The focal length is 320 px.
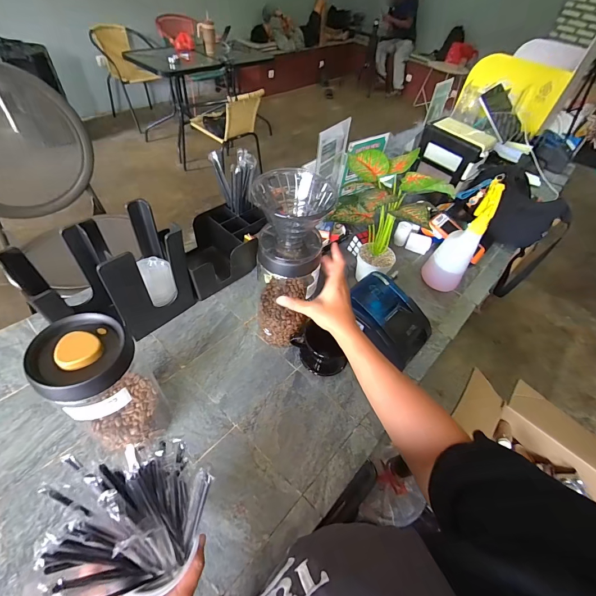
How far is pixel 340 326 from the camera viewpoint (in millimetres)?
465

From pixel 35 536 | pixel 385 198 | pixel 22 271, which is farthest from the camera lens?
pixel 385 198

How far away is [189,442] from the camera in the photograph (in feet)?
1.65

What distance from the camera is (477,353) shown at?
1797 millimetres

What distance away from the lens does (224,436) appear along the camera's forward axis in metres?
0.51

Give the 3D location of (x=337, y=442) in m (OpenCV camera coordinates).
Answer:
(0.066, 0.243, 0.523)

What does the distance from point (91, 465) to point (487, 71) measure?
71.83 inches

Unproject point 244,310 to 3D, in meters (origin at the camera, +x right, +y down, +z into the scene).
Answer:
(-0.115, 0.027, 0.681)

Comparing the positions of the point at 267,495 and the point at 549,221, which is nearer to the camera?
the point at 267,495

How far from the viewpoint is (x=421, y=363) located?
0.65 m

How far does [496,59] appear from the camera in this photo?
1279 millimetres

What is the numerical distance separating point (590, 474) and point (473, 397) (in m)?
0.32

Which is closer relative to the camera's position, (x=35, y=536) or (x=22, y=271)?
(x=35, y=536)

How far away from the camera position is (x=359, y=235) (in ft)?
2.57

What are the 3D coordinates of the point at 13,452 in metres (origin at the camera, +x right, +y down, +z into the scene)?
(-0.422, 0.230, 0.472)

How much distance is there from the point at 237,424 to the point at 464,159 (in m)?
0.90

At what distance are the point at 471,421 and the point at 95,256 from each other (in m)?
1.11

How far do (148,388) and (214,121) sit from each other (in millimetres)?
2430

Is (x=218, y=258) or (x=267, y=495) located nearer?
(x=267, y=495)

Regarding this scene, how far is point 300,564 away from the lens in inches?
10.13

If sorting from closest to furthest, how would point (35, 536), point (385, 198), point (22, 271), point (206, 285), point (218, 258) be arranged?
point (35, 536) → point (22, 271) → point (385, 198) → point (206, 285) → point (218, 258)

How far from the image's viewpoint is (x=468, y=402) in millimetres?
992

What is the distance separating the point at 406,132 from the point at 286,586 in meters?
1.48
